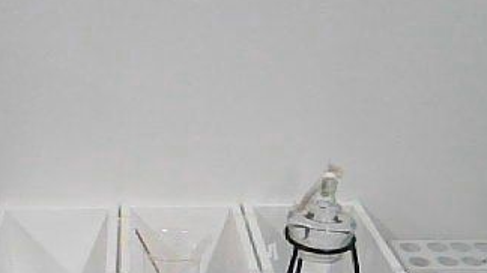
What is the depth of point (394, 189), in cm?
96.3
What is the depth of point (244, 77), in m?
0.893
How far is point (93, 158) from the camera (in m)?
0.933
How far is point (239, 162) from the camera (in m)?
0.939
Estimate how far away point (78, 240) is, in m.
0.961
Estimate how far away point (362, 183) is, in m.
0.954
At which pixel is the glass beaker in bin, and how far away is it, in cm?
(172, 260), 96.9 cm
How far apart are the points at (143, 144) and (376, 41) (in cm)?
30.7
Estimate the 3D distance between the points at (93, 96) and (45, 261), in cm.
22.9
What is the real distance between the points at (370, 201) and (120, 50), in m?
0.377
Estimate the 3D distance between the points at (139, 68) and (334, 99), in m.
0.242
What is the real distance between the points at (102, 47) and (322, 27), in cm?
26.0
